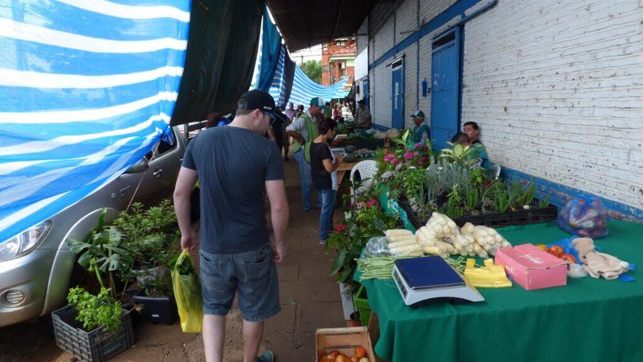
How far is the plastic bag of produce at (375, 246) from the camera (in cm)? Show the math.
Edges: (361, 253), (389, 253)
Real span ≈ 19.4 cm
Span in the image = 389 - 361 = 28 px
Focal length ≈ 400 px
Distance from the camera = focal length * real span / span in the image = 400 * 19.4 / 28 = 277.1 cm
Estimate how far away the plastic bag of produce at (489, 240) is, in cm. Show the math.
Edges: (474, 226), (511, 245)
Real span ≈ 28.1 cm
Span in the image = sqrt((511 - 474)^2 + (245 - 226)^2) = 42 px
Distance from the camera = focal length * real span / span in the image = 400 * 28.1 / 42 = 267.6 cm
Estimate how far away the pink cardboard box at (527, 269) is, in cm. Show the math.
Edges: (496, 250), (565, 285)
Real span ≈ 43.0 cm
Span in the image = sqrt((565 - 496)^2 + (285 - 250)^2) = 77 px
Distance from the camera = focal length * real span / span in the image = 400 * 43.0 / 77 = 223.4 cm
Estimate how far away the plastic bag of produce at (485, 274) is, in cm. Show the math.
Edges: (463, 274), (506, 275)
Real span ≈ 25.0 cm
Span in the image = sqrt((506 - 463)^2 + (275 - 274)^2) = 43 px
Distance from the camera = focal length * real span / span in the image = 400 * 25.0 / 43 = 232.6 cm
